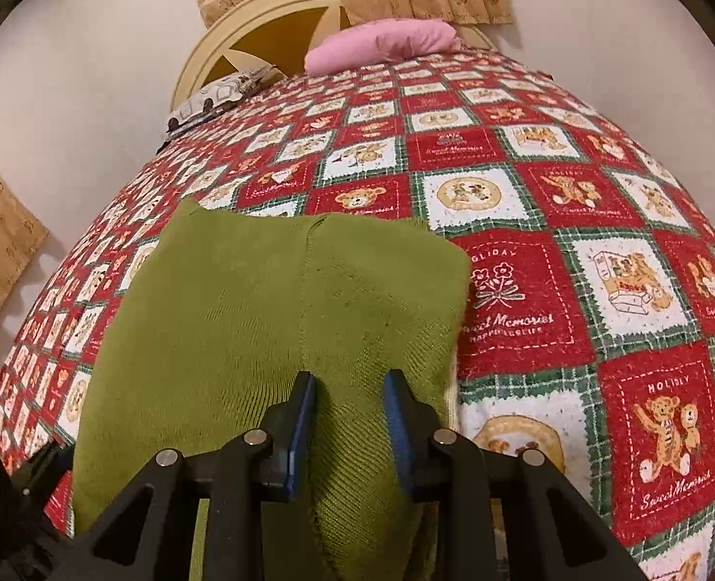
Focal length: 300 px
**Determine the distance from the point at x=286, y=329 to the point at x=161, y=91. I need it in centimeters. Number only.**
208.4

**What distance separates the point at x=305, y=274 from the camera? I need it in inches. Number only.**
5.9

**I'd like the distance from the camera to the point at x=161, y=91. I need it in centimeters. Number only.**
125.8

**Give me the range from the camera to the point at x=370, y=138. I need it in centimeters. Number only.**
33.0

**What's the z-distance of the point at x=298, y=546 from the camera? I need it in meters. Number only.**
0.072

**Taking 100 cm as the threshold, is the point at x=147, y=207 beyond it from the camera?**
No.

